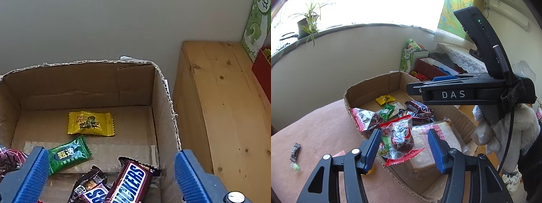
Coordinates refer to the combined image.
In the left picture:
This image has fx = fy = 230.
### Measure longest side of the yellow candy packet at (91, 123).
48 mm

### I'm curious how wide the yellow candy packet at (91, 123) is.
24 mm

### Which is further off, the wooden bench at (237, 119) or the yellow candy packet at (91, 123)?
the wooden bench

